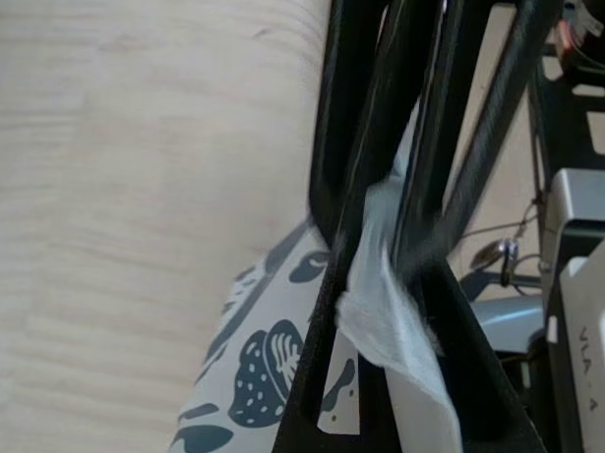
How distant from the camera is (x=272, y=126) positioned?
0.343 meters

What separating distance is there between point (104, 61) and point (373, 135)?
28.8 centimetres

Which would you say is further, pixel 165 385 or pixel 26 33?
pixel 26 33

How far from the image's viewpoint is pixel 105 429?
0.832 feet

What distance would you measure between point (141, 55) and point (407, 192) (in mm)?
294

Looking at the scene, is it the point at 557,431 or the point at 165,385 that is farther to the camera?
the point at 557,431

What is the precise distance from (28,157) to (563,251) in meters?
0.415

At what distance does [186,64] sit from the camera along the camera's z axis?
36.3cm

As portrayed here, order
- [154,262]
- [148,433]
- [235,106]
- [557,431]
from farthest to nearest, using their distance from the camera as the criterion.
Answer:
1. [557,431]
2. [235,106]
3. [154,262]
4. [148,433]

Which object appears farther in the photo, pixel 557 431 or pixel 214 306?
pixel 557 431

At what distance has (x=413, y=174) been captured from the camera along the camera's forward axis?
0.104 meters

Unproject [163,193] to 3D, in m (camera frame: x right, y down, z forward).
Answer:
(-0.067, -0.016, 0.317)

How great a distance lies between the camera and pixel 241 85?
0.359m

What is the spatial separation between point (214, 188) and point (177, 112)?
0.173ft

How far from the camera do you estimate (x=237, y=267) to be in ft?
0.974

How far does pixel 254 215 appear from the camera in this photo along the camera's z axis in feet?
1.028

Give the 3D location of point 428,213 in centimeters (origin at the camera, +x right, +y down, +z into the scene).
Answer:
(2.1, -0.2, 10.3)

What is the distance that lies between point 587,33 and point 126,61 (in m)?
0.432

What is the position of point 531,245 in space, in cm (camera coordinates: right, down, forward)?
(23.8, 1.9, 64.8)

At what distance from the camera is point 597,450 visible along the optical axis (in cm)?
42.2

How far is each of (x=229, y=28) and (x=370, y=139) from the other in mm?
296

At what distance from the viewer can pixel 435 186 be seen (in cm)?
10.3

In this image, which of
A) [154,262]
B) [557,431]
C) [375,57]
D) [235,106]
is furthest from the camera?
[557,431]
